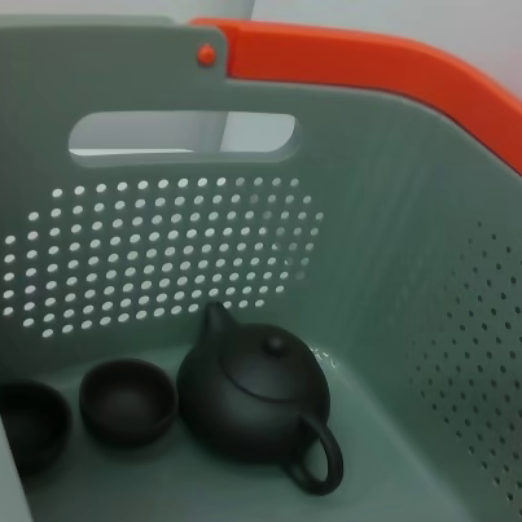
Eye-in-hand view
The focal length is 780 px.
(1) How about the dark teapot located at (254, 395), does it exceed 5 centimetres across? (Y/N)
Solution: Y
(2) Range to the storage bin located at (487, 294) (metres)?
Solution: 0.387 metres, roughly.
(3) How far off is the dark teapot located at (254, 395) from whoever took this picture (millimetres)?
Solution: It's about 382 millimetres away.
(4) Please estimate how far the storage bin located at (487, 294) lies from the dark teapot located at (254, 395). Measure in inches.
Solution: Roughly 4.9 inches.
